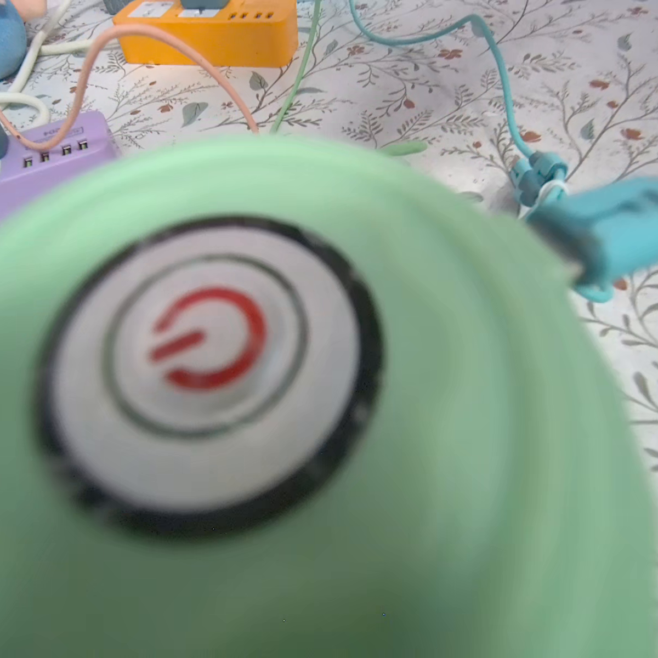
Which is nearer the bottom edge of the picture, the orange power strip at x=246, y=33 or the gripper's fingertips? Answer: the gripper's fingertips
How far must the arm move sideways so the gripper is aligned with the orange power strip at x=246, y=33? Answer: 1.3 inches to the left
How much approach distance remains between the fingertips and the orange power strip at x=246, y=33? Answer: roughly 11.7 inches
